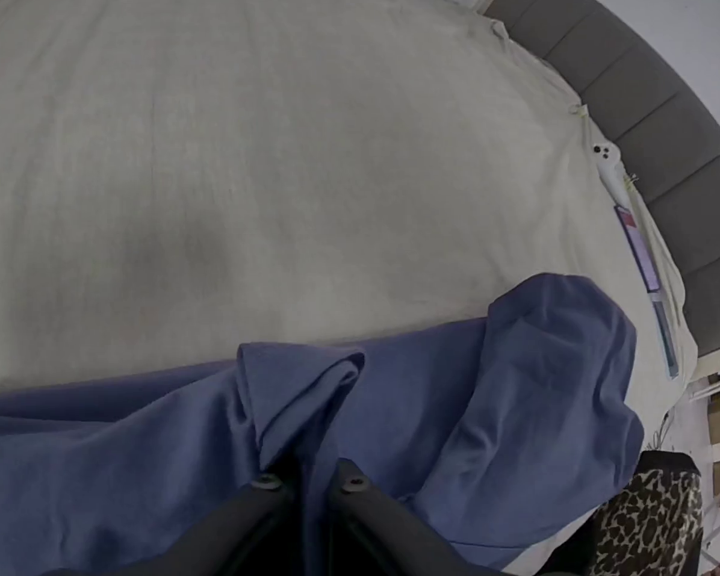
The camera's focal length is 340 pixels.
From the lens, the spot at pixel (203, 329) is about 14 cm away.
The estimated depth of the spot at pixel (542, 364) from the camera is 17 cm.
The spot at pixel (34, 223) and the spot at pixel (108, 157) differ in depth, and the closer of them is the spot at pixel (34, 223).
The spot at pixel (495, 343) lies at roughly 18 cm from the camera.
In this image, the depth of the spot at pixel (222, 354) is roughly 14 cm.
